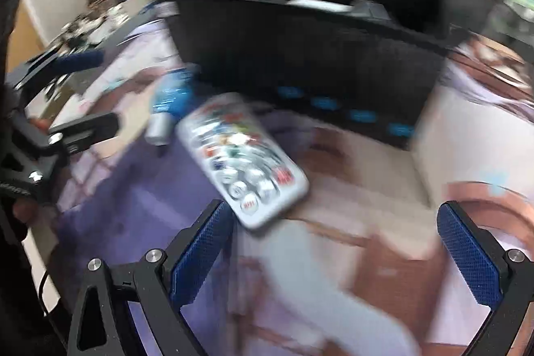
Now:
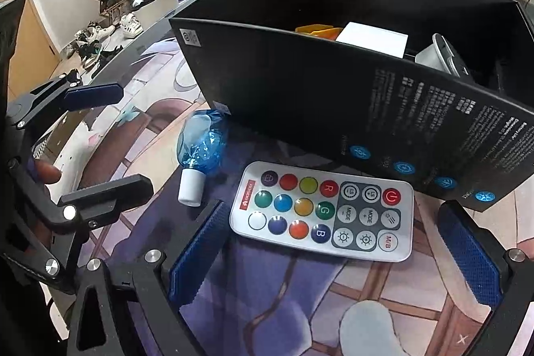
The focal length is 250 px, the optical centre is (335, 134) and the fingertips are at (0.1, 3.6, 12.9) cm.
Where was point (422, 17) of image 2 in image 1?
out of view
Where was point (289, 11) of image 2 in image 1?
out of view
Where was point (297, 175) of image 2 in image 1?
[249, 117]
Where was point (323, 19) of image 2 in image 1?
out of view
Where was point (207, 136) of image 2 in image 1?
[179, 88]
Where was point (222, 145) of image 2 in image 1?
[192, 96]
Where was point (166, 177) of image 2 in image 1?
[142, 125]
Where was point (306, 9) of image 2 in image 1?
out of view
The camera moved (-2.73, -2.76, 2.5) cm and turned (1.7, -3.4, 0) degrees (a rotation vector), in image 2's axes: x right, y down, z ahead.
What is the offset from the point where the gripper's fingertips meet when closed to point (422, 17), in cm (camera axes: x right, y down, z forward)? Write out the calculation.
Match in image 1: out of view, so can't triangulate
Depth ≈ 15.7 cm
Right of the camera ≈ 6.3 cm
Down from the camera ≈ -8.4 cm
Offset = (right, down, depth) - fingertips = (6.3, -8.4, 15.7) - (0.1, 3.6, 12.9) = (6.2, -12.0, 2.8) cm
Between the fingers? no
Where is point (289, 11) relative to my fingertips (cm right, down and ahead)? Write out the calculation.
Match in image 1: out of view, so can't triangulate
Depth ≈ 18.0 cm
Right of the camera ≈ -3.7 cm
Down from the camera ≈ -9.8 cm
Offset = (right, down, depth) - fingertips = (-3.7, -9.8, 18.0) - (0.1, 3.6, 12.9) = (-3.8, -13.4, 5.1) cm
Between the fingers? no
